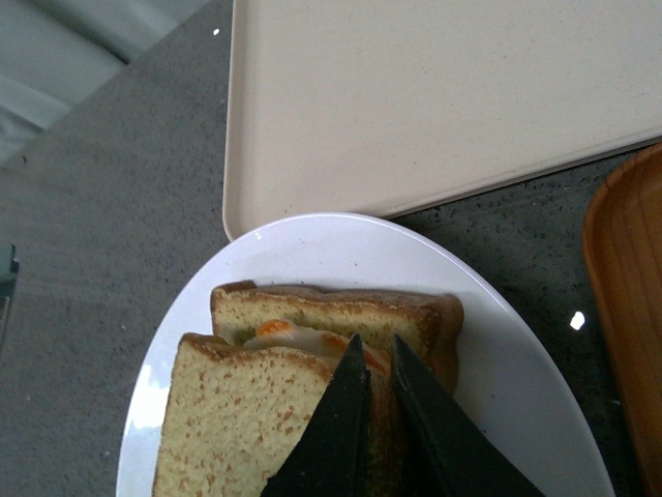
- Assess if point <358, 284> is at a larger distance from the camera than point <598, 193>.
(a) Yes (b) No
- (a) Yes
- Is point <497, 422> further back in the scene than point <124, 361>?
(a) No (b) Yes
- (a) No
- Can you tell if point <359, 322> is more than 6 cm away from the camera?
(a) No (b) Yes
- (b) Yes
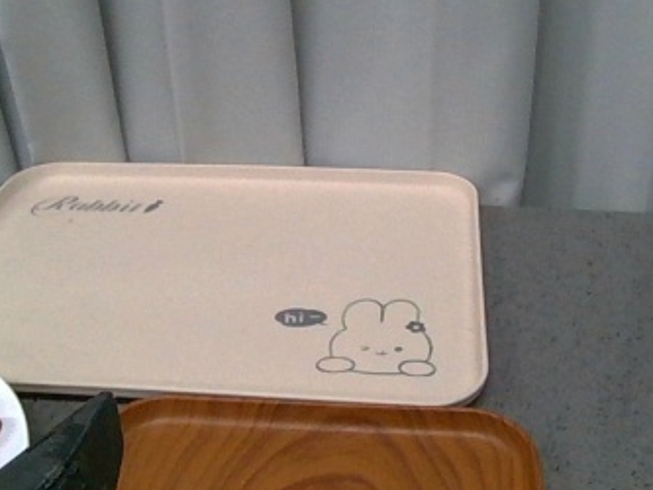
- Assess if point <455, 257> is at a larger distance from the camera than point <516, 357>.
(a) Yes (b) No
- (a) Yes
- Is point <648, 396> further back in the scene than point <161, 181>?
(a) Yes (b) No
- (b) No
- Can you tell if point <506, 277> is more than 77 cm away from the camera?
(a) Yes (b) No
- (b) No
